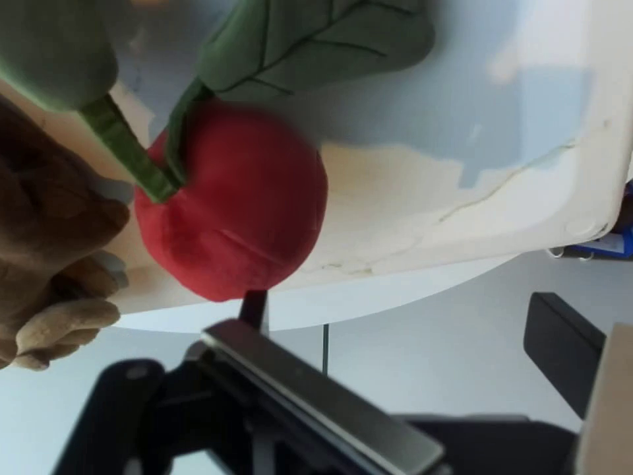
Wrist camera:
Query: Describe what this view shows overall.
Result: A soft red fruit-like toy with green fabric stems and leaves lies on a pale, marble-patterned surface with rounded corners. A lumpy brown object is at the left edge, and dark gripper parts reach in from the bottom. Shadows fall across the pale surface.
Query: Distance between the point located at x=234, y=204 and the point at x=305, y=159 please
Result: 32 mm
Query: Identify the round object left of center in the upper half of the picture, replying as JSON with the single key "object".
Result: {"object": "red plush fruit-like toy"}
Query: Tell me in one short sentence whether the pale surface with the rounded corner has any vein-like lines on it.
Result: Yes, it has thin vein-like lines on it.
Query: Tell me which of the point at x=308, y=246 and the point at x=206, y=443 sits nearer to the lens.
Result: the point at x=206, y=443
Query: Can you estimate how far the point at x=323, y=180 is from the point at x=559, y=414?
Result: 1082 mm
